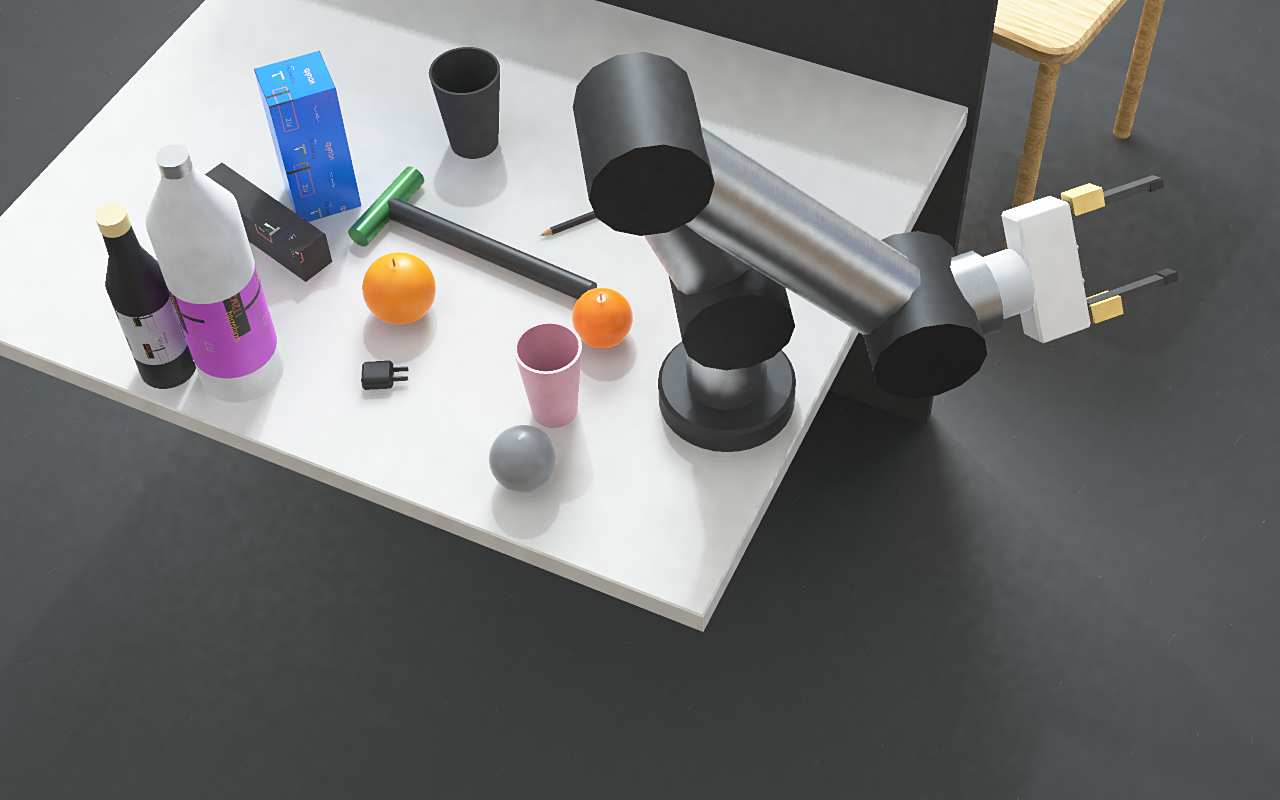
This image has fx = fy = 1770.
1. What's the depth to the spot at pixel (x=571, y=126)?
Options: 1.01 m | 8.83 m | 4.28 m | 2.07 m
2.07 m
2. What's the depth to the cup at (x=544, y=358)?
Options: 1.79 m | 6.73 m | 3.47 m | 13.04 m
1.79 m
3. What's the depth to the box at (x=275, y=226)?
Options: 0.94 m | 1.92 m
1.92 m
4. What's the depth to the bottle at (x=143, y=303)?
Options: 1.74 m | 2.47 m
1.74 m
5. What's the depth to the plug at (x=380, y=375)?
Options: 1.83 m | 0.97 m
1.83 m
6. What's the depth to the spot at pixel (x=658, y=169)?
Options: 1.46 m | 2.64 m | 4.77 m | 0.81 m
1.46 m
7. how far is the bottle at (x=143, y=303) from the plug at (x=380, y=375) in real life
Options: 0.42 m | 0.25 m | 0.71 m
0.25 m
